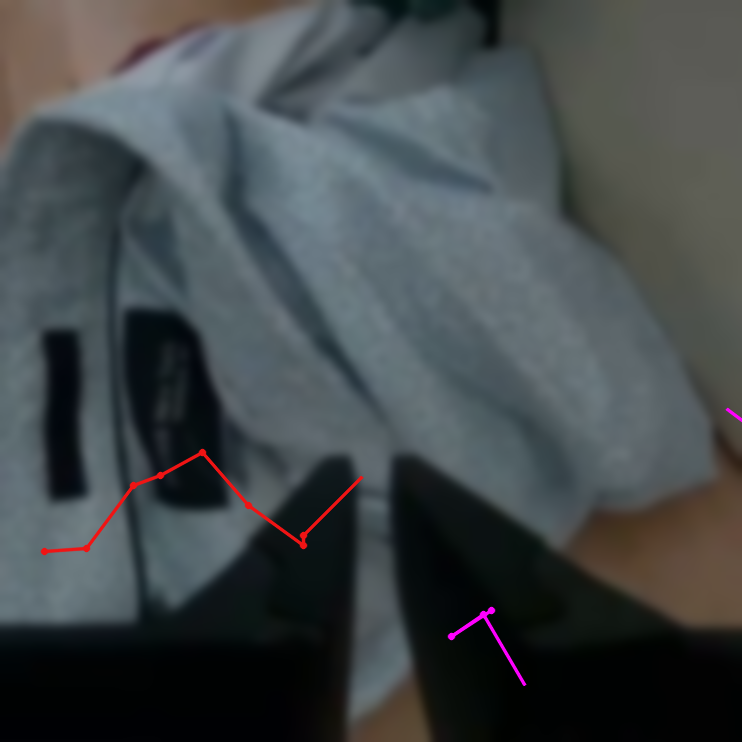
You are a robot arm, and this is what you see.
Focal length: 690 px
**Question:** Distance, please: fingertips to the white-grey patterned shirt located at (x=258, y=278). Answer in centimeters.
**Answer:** Approximately 7.2 centimetres.

